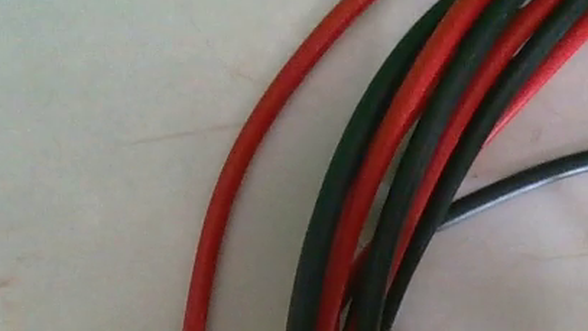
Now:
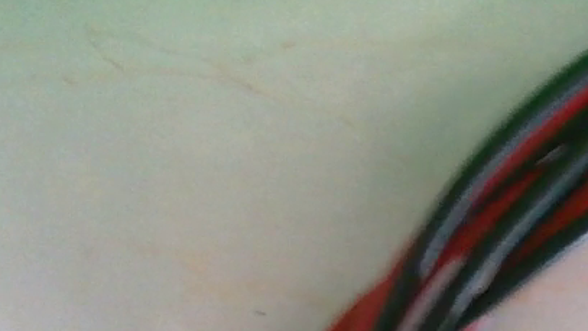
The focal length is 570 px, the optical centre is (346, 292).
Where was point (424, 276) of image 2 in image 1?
moved
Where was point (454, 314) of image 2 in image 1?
moved
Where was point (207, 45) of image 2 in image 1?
out of view
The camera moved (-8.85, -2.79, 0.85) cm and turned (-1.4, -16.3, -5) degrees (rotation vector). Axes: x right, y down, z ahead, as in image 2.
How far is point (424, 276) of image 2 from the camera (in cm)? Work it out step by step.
Same point in image 1: it moved, so can't triangulate
Depth by eye ≈ 7.7 cm
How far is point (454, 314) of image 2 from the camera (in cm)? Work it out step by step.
Same point in image 1: it moved, so can't triangulate
Depth by eye ≈ 7.6 cm
